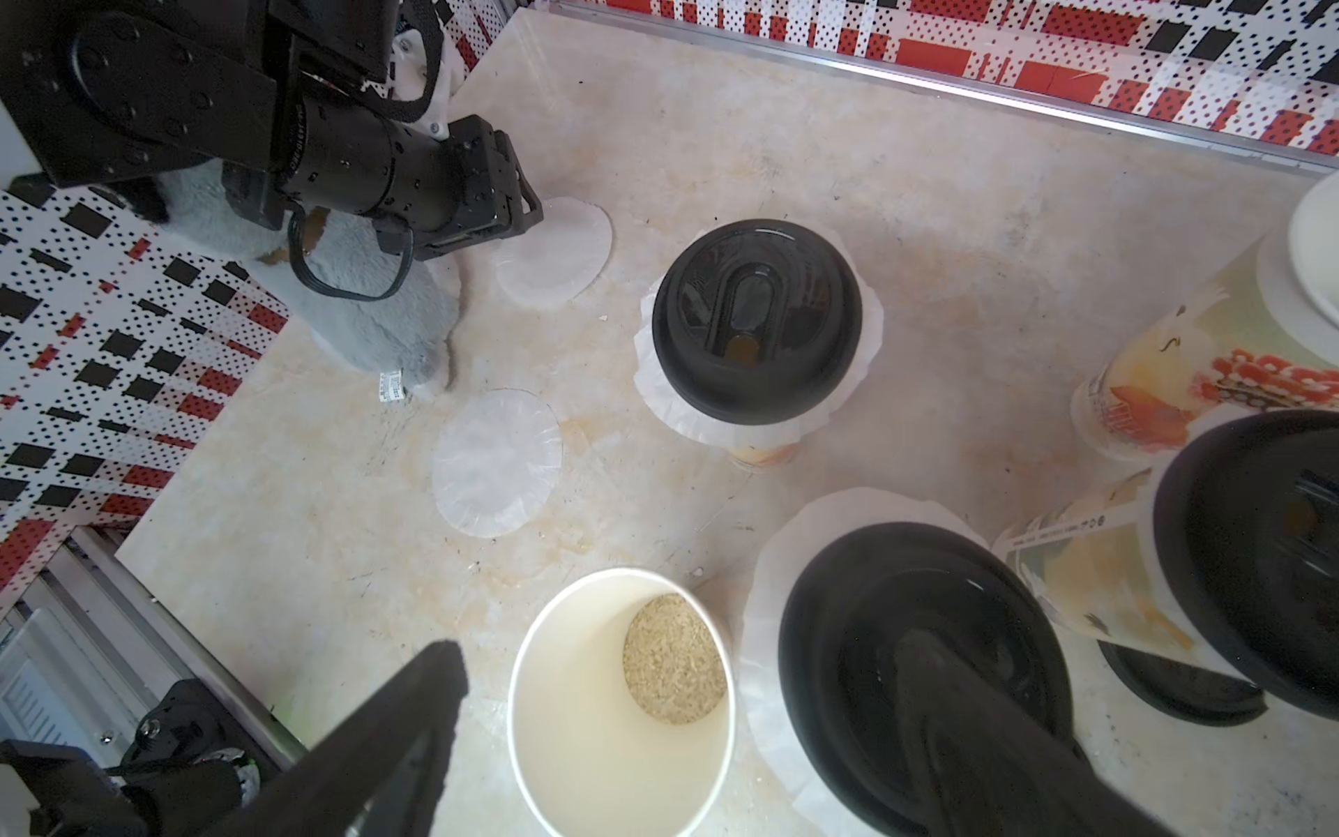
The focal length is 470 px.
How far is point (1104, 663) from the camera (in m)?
0.29
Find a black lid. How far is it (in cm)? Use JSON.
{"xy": [755, 321], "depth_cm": 19.3}
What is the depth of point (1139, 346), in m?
0.27
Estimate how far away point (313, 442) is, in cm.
43.6
